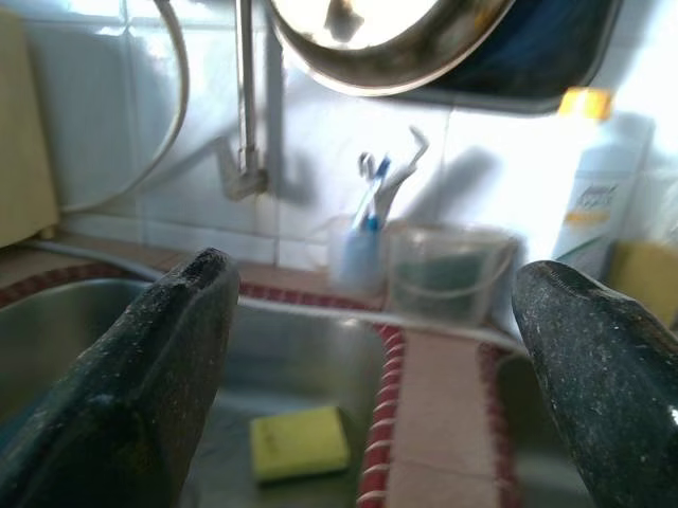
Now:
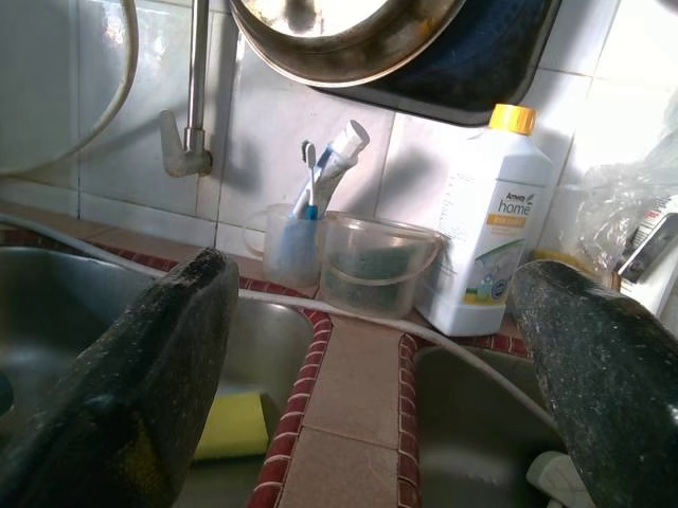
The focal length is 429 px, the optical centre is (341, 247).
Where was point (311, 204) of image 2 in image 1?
[373, 215]
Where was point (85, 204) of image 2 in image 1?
[151, 231]
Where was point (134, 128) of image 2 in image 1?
[190, 154]
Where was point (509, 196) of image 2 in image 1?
[589, 190]
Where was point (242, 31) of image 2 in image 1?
[286, 48]
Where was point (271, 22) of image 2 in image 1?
[315, 38]
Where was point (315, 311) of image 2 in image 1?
[385, 325]
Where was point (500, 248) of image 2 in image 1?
[582, 246]
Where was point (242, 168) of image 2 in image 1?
[297, 183]
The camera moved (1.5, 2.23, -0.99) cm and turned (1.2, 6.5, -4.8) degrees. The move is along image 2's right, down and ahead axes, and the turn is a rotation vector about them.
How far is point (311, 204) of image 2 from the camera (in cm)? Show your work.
Same point in image 1: (373, 215)
Lens distortion: small
Corrected for the turn = (373, 215) rotated by (-1.2, -6.5, 4.8) degrees = (326, 225)
Shift in y = 225 − 204 = 21 px
Pixels from centre = 225 − 247 = -22 px
Depth = (focal length × move down − pixels from centre × move ahead) ÷ shift = (429 × 2.23 − (-22) × (-0.99)) ÷ 21 = (956.67 − 21.78) ÷ 21 = 934.89 ÷ 21 = 44.5 cm
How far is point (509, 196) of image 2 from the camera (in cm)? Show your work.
Same point in image 1: (589, 190)
Lens distortion: small
Corrected for the turn = (589, 190) rotated by (-1.2, -6.5, 4.8) degrees = (531, 220)
Shift in y = 220 − 196 = 24 px
Pixels from centre = 220 − 247 = -27 px
Depth = (focal length × move down − pixels from centre × move ahead) ÷ shift = (429 × 2.23 − (-27) × (-0.99)) ÷ 24 = (956.67 − 26.73) ÷ 24 = 929.94 ÷ 24 = 38.7 cm
